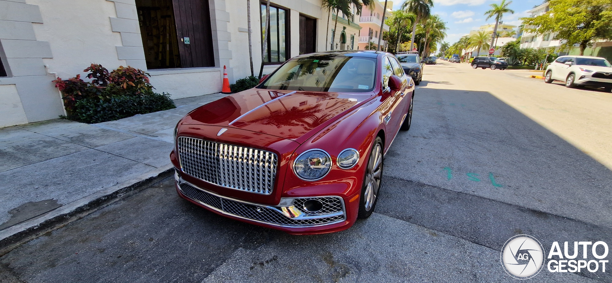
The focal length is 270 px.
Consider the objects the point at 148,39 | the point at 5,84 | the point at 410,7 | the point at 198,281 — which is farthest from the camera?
the point at 410,7

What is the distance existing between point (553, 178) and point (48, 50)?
8.77 m

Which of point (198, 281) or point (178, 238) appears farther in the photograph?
point (178, 238)

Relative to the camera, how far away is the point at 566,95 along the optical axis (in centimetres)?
1097

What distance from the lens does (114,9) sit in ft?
20.4

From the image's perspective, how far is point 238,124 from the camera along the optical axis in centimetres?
227

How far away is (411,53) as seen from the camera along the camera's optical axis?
15.1 meters

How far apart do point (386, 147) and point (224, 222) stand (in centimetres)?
196

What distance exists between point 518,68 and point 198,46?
136ft

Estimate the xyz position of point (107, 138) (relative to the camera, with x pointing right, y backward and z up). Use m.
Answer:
(-3.41, -4.59, 0.05)

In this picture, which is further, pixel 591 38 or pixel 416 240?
pixel 591 38

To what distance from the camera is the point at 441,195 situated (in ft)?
10.1

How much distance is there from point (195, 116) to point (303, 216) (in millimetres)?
1519

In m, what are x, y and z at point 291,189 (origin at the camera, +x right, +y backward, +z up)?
(-0.11, -1.96, -0.36)

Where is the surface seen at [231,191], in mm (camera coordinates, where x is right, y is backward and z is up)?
(-598, -2133, -402)

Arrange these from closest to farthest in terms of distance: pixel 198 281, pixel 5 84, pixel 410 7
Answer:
pixel 198 281, pixel 5 84, pixel 410 7

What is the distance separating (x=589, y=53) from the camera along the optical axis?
29609 mm

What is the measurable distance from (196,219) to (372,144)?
1826 mm

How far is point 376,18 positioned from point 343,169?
137 feet

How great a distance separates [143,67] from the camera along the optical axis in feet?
22.9

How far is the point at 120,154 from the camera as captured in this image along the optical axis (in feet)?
12.9

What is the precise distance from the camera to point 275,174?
1972 mm
